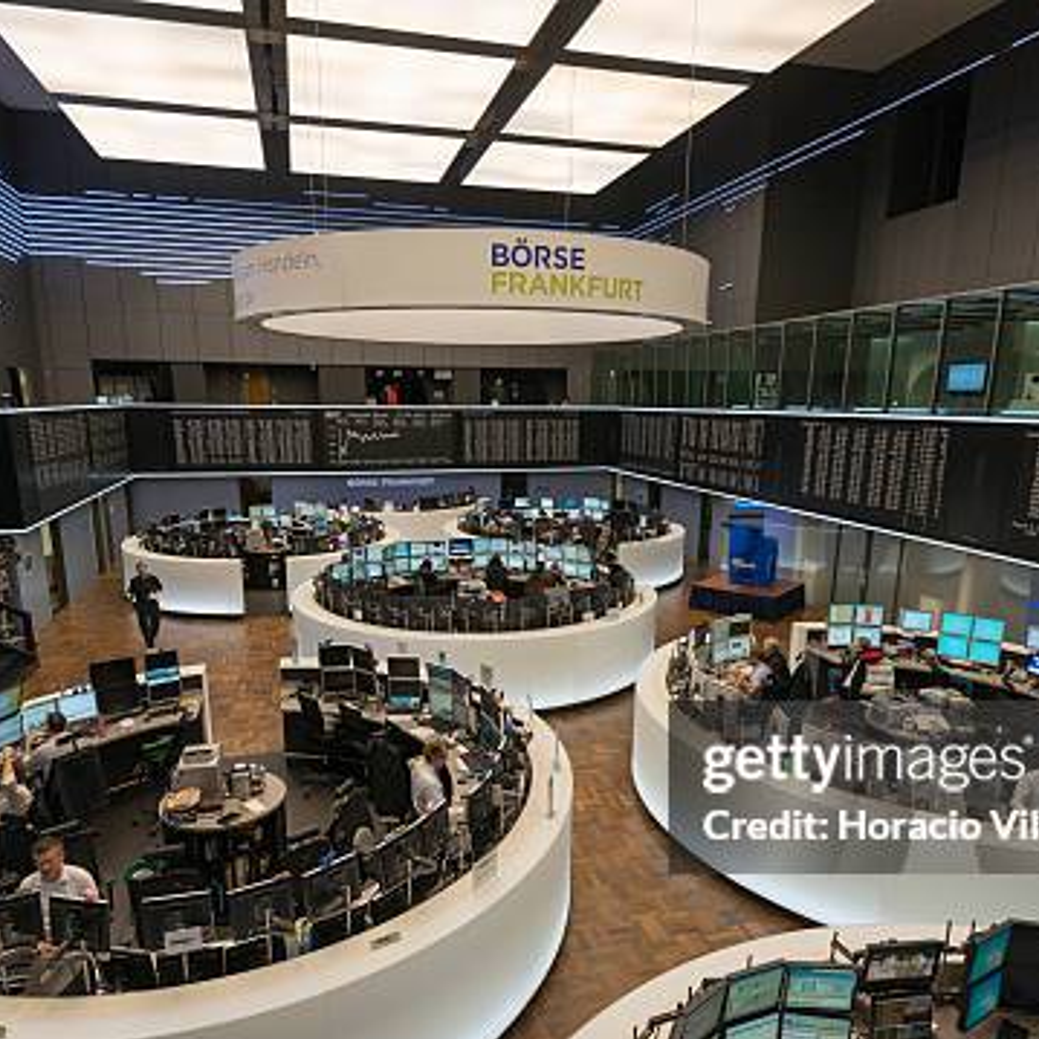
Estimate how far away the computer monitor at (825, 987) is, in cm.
377.5
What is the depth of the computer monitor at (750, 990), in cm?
371.7
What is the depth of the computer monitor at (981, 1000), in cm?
404.3
